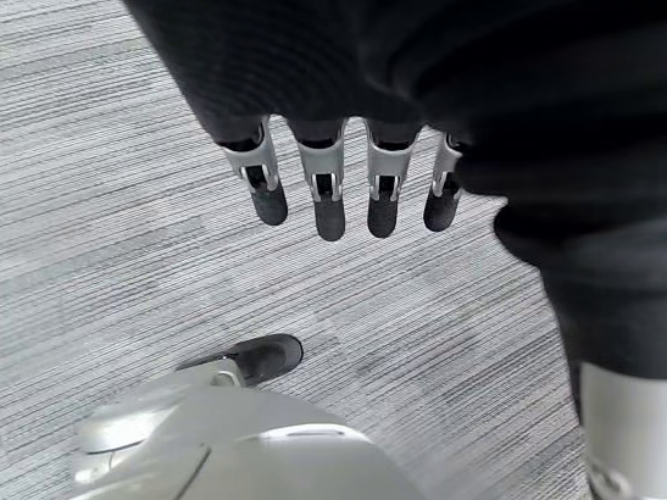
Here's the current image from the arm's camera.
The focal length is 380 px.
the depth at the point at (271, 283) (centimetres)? roughly 54.9 centimetres
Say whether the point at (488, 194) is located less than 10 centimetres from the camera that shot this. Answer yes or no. yes
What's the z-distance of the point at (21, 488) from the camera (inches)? roughly 17.4 inches
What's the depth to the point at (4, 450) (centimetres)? roughly 45.0 centimetres
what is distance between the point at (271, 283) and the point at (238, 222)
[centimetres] roughly 9.9 centimetres
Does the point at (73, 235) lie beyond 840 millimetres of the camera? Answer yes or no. no
